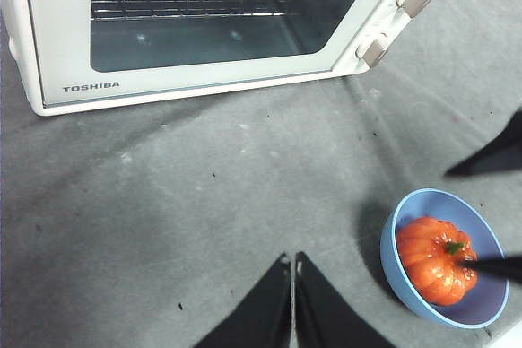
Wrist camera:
Query: In the wrist view, how should the gripper be shifted to sit in line with the bowl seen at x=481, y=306? A rough figure will do. Say it as you would aloud.
Result: One hundred seventy-nine millimetres to the right and one hundred ninety-three millimetres down.
Query: Give the lateral move that would center the gripper on the pumpkin. A rough figure will do. Say it as you would aloud.
Result: One hundred twenty-nine millimetres to the right.
Query: How far in front of the end effector tip, along its axis, is the bowl? A rough figure will do. Say it as you would aloud.
Result: Two hundred eighteen millimetres.
Query: What is the depth gap between the gripper fingertips and the pumpkin, along the approach direction only? A rough figure will do. Say it as you would aloud.
Result: Two hundred thirty millimetres.
